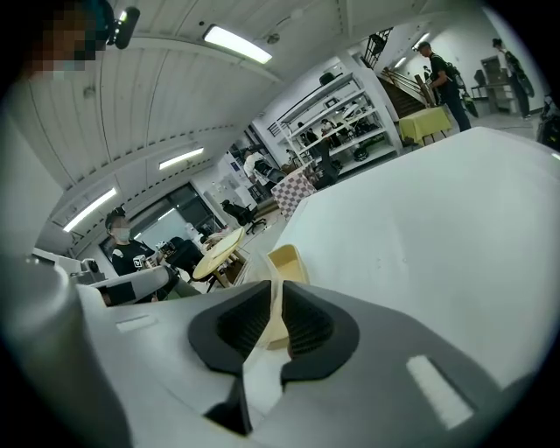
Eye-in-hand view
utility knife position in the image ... no utility knife in view
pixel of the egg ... no egg visible
the container located at x=288, y=262 z-depth (metres) ... 0.27
